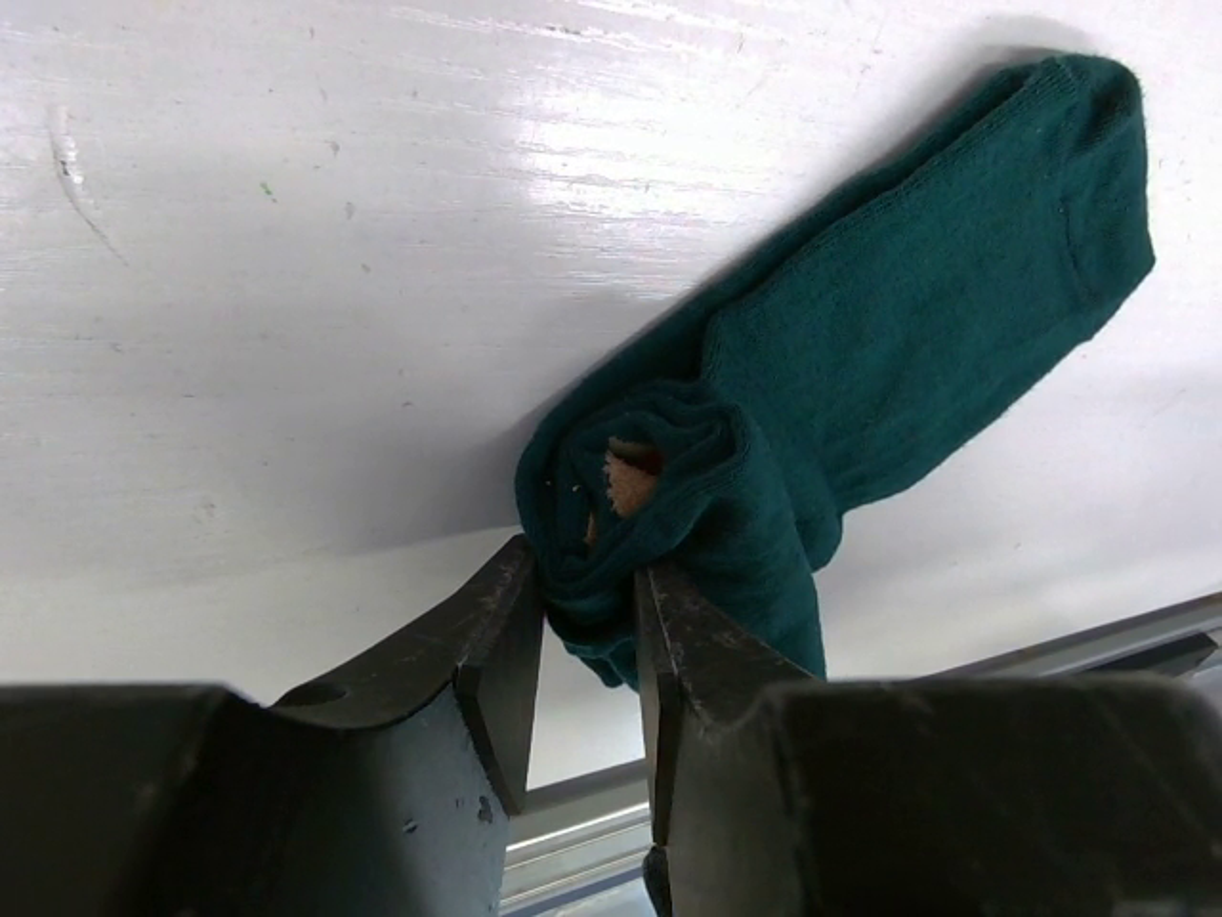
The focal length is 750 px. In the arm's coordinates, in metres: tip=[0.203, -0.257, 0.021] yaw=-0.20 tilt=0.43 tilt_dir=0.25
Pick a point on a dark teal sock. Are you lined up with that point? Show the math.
Dark teal sock: at (917, 306)
Spot straight below the gripper: (587, 550)
Gap right in the image ~ 0.074 m
Gap up in the image ~ 0.036 m
Image right, in the arm's axes = (cos(yaw), sin(yaw)) = (cos(-0.20), sin(-0.20)) = (0.980, -0.199)
Image up, in the arm's axes = (-sin(yaw), cos(yaw)) = (0.199, 0.980)
Move = gap right * image right + gap up * image up = 0.074 * (0.980, -0.199) + 0.036 * (0.199, 0.980) = (0.080, 0.021) m
Target = tip + move = (0.203, -0.257) + (0.080, 0.021) = (0.283, -0.236) m
Distance to move = sqrt(0.080**2 + 0.021**2) = 0.083 m
Lined up (within 0.02 m)? 0.083 >= 0.02, so no
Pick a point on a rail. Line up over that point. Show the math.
Rail: at (1125, 640)
Spot straight below the gripper: (587, 550)
Gap right in the image ~ 0.288 m
Gap up in the image ~ -0.200 m
Image right, in the arm's axes = (cos(yaw), sin(yaw)) = (cos(-0.20), sin(-0.20)) = (0.980, -0.199)
Image up, in the arm's axes = (-sin(yaw), cos(yaw)) = (0.199, 0.980)
Move = gap right * image right + gap up * image up = 0.288 * (0.980, -0.199) + (-0.200) * (0.199, 0.980) = (0.242, -0.253) m
Target = tip + move = (0.203, -0.257) + (0.242, -0.253) = (0.445, -0.510) m
Distance to move = sqrt(0.242**2 + (-0.253)**2) = 0.350 m
Lined up already (within 0.02 m)? 0.350 >= 0.02, so no
